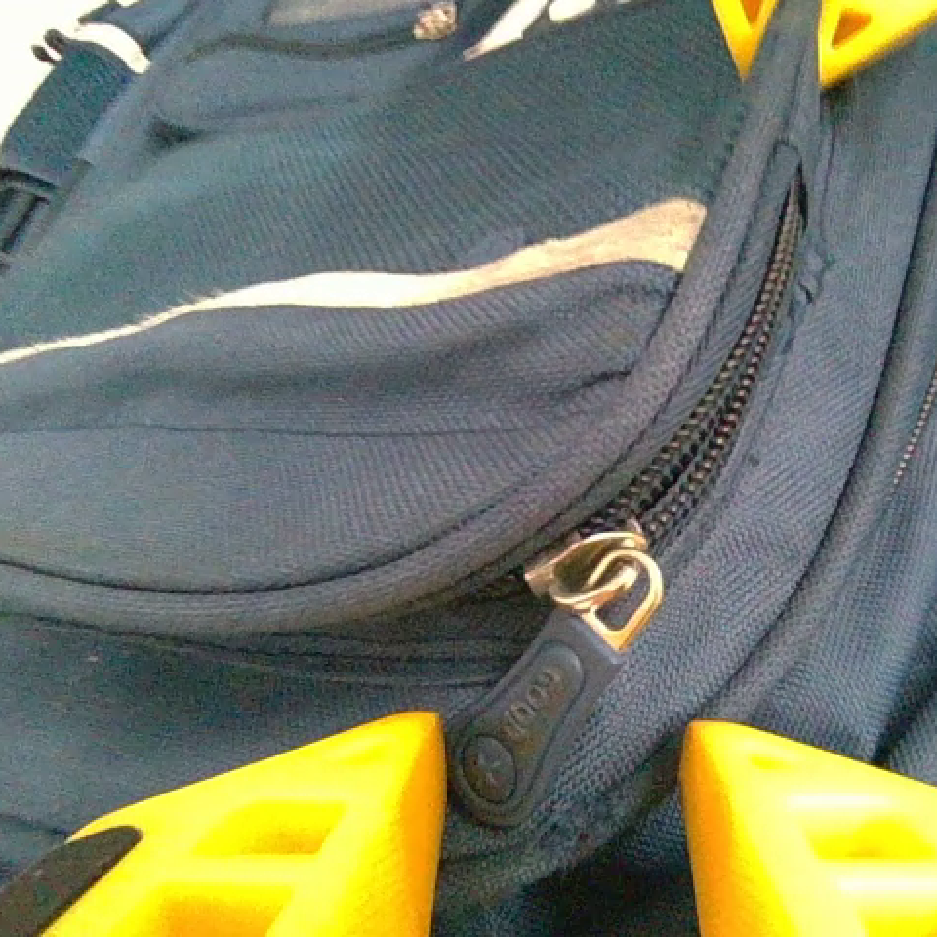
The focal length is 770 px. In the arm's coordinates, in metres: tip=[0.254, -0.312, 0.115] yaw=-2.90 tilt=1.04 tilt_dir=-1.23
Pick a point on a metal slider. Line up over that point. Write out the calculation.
Metal slider: at (613, 576)
Where the gripper would land: (565, 755)
Error right in the picture ≈ 0.007 m
Error up in the picture ≈ 0.018 m
Picture right, in the arm's axes = (cos(yaw), sin(yaw)) = (cos(-2.90), sin(-2.90)) = (-0.971, -0.239)
Picture up, in the arm's axes = (-sin(yaw), cos(yaw)) = (0.239, -0.971)
Move = error right × picture right + error up × picture up = 0.007 × (-0.971, -0.239) + 0.018 × (0.239, -0.971) = (-0.002, -0.019) m
New position = tip + move = (0.254, -0.312) + (-0.002, -0.019) = (0.252, -0.331) m
Distance to move = √((-0.002)² + (-0.019)²) = 0.019 m
Lined up before moving (within 0.02 m)? 0.019 < 0.02, so yes
